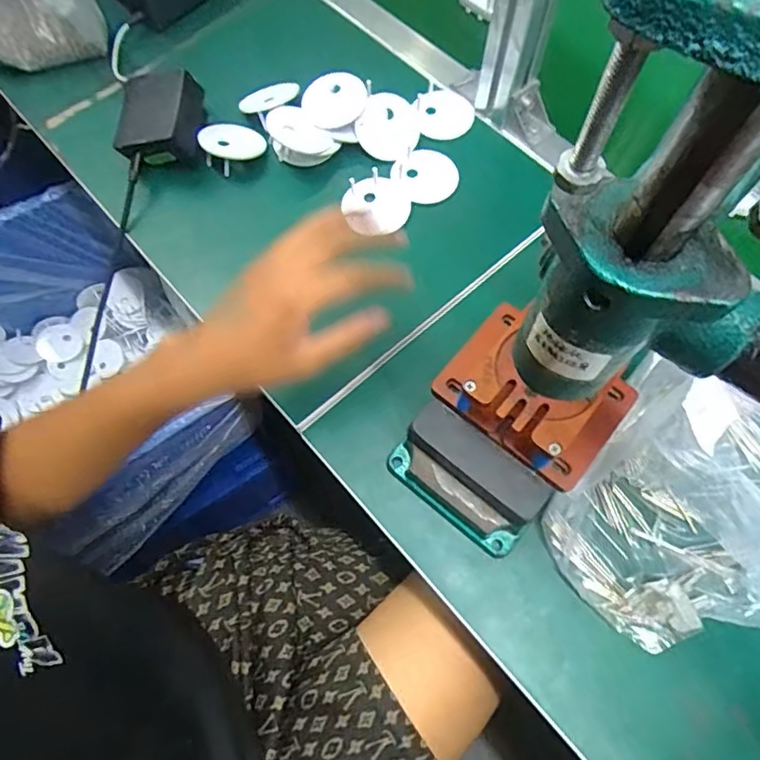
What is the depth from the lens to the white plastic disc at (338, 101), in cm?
50.5
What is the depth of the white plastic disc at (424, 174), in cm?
50.3
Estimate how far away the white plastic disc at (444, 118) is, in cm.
53.1
